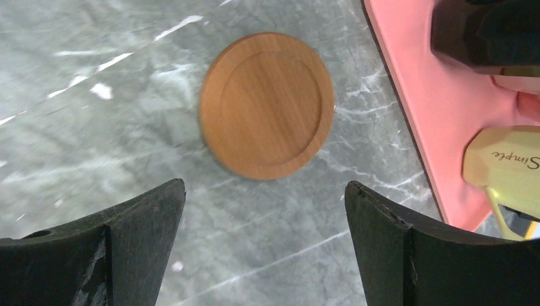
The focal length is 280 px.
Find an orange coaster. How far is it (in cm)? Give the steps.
Position in the image: (267, 104)
Endpoints: (266, 32), (266, 179)
Size in pixels = 179 − 32 = 147 px
True size ≈ 8.8 cm
Depth = focal length × true size ÷ size in pixels = 280 × 8.8 ÷ 147 = 16.8 cm
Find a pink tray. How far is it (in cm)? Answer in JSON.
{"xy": [454, 103], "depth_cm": 25.5}
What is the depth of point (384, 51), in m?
0.197
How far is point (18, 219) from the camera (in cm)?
13.1
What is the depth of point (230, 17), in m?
0.152
